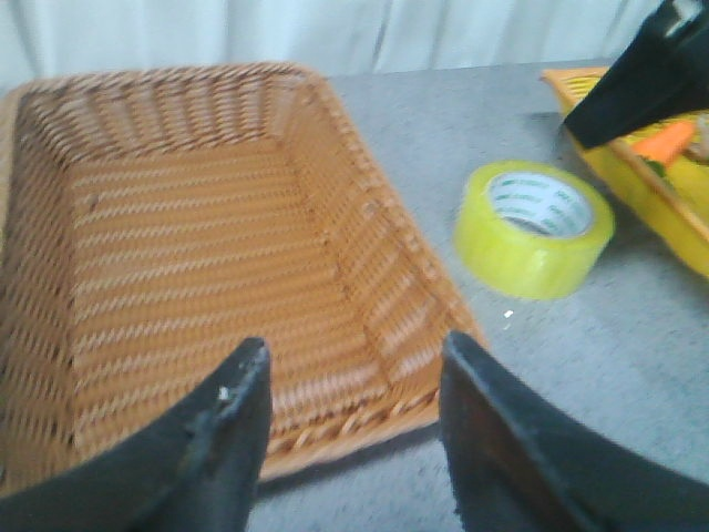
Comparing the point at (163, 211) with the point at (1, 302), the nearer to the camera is the point at (1, 302).
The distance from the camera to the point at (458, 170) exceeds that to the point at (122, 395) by 22.4 cm.
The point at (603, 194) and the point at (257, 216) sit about 32.3 cm from each other.
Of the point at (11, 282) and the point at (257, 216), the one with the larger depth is the point at (257, 216).
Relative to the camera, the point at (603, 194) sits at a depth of 51.3 cm.
